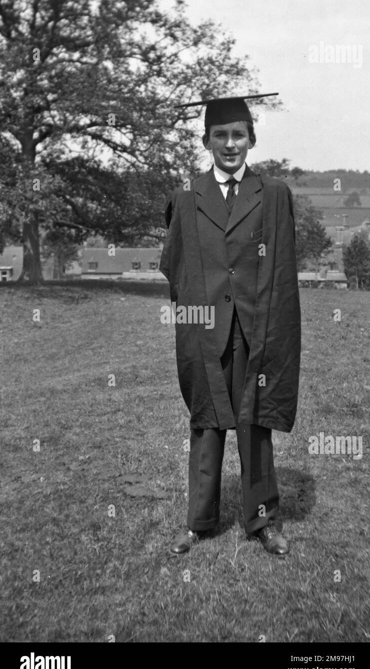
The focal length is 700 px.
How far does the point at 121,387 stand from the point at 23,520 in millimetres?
4885

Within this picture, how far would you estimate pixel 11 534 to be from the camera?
4664 mm

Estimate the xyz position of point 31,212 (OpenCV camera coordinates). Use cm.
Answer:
(-466, -371, 2139)

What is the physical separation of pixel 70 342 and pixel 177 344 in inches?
425

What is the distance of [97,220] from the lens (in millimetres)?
27073

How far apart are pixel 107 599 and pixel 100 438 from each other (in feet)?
11.4

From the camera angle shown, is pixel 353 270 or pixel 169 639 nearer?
pixel 169 639

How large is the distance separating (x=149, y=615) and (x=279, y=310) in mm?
1799

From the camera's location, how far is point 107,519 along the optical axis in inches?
191

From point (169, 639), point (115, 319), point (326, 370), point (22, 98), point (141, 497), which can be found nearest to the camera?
point (169, 639)

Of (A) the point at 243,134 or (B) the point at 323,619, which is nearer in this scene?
(B) the point at 323,619

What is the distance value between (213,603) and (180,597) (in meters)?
0.19

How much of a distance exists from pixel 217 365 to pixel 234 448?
106 inches

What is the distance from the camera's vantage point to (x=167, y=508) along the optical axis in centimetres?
500

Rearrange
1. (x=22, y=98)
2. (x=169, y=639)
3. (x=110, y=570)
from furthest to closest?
(x=22, y=98) > (x=110, y=570) > (x=169, y=639)

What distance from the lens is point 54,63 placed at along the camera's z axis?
2268 cm

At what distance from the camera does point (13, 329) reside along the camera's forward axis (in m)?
17.1

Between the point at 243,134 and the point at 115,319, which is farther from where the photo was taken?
the point at 115,319

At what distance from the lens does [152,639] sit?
3304 mm

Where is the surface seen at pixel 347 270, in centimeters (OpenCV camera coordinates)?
(1604, -637, 6942)

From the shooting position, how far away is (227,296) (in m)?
4.09

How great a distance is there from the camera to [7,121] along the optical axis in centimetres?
2188

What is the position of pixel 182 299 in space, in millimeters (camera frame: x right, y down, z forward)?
(-16, -211, 4189)
